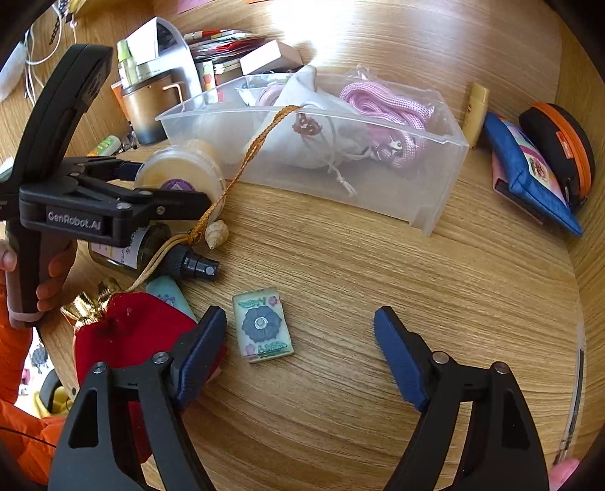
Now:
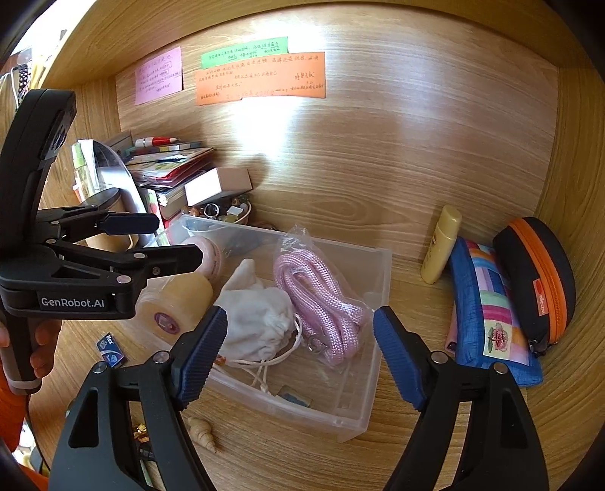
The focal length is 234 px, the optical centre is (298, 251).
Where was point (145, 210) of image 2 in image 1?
[197, 81]
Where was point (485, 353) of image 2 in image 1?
[531, 173]
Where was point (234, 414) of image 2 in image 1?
[309, 209]
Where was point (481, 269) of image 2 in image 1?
[512, 128]
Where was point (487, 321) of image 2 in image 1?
[526, 153]
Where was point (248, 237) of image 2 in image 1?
hidden
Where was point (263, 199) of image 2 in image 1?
hidden
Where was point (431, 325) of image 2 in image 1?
[476, 171]
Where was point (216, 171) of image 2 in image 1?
[274, 42]
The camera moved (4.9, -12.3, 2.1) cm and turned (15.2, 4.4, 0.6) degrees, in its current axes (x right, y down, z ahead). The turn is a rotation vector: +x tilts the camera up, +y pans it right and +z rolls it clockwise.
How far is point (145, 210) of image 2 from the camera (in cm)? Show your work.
Match in image 1: (197, 81)
Lens distortion: too large to triangulate
Depth by eye ~ 29.0 cm
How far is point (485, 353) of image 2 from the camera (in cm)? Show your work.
Match in image 1: (531, 173)
Lens distortion: too large to triangulate
Depth by eye ~ 13.4 cm
